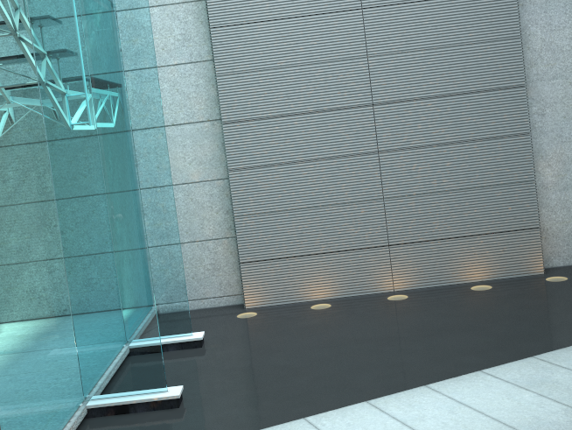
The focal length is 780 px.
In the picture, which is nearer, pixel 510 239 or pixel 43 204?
pixel 43 204

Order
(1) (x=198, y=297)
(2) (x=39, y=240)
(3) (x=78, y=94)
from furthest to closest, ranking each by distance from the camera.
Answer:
1. (1) (x=198, y=297)
2. (3) (x=78, y=94)
3. (2) (x=39, y=240)

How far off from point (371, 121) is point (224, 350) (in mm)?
1800

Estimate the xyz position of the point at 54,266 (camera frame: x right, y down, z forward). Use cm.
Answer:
(-98, 22, 328)

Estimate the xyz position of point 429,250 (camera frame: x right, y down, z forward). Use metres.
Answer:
(0.94, 0.23, 5.14)

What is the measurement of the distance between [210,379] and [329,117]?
2021mm

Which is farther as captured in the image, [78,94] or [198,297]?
[198,297]

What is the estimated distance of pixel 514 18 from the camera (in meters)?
4.98

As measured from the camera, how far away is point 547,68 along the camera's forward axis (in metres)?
5.20

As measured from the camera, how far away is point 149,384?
3.48 m

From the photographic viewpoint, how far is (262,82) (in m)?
5.03

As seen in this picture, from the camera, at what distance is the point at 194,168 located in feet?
17.3

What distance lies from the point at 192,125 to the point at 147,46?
105cm

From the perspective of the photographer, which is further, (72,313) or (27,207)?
(72,313)

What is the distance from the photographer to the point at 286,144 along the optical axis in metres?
5.06

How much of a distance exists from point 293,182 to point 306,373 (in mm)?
1688

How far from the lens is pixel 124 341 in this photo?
3.46m

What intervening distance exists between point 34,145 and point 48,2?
64 cm

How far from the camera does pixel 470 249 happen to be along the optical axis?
5.15 m

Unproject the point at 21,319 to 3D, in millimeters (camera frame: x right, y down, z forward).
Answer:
(-969, 381, 2833)

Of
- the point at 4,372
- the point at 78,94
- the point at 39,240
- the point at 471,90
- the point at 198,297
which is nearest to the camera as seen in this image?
the point at 4,372

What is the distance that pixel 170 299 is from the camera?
440 centimetres

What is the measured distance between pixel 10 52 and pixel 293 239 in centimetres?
253
